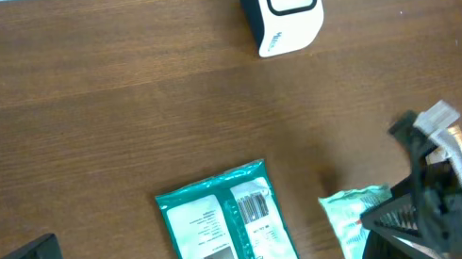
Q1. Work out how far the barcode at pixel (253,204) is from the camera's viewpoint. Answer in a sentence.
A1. Measured from the camera, the barcode at pixel (253,204) is 14.5 in away.

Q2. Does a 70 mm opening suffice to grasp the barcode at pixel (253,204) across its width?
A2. yes

